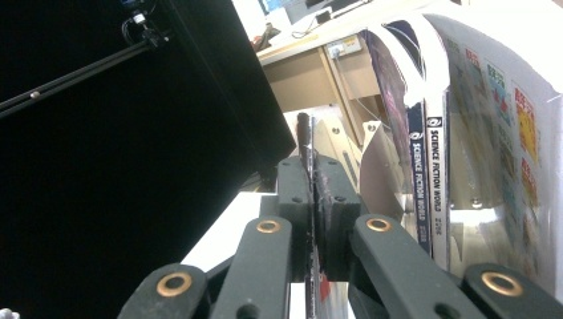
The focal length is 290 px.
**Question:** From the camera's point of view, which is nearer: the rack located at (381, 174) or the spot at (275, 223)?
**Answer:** The spot at (275, 223)

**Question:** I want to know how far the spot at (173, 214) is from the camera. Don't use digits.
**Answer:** One hundred thirty-nine centimetres

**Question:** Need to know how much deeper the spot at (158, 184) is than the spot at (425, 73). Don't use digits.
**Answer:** One hundred twenty-one centimetres

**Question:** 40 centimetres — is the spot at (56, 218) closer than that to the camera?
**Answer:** No

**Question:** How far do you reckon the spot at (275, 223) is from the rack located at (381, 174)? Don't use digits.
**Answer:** Twenty-eight centimetres

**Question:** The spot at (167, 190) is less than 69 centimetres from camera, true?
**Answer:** No

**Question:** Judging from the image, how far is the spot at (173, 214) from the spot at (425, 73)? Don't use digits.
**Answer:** One hundred forty-two centimetres

